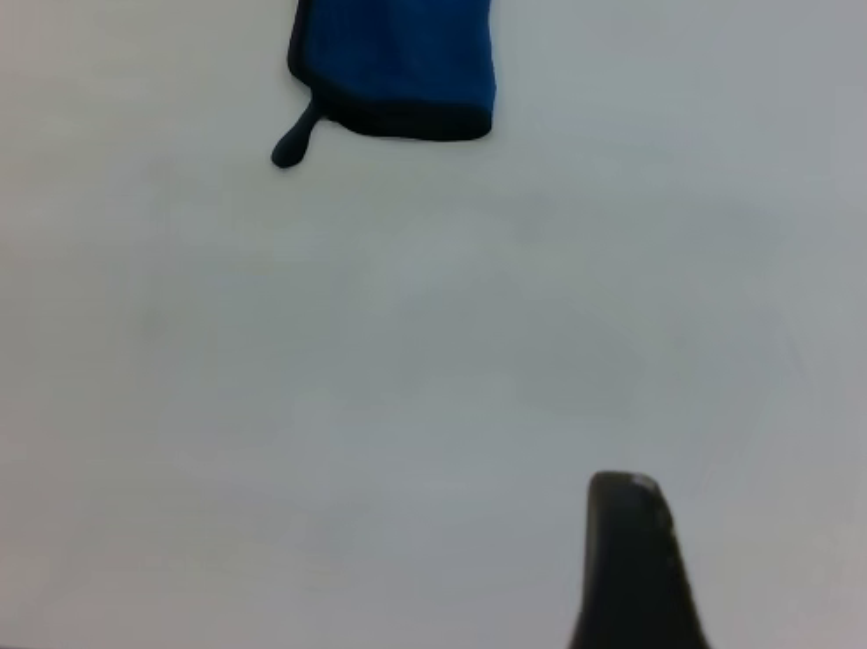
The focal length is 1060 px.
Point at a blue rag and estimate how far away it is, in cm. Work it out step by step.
Pixel: (390, 41)
Opposite edges: (288, 57), (491, 63)
Size in the image = √((491 − 288)² + (63 − 57)²) = 203 px
Real size ≈ 11.1 cm
Depth = focal length × real size / size in the image = 1060 × 11.1 / 203 = 58.0 cm
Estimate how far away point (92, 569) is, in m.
0.46
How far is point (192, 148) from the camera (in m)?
0.56
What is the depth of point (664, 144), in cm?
56.3
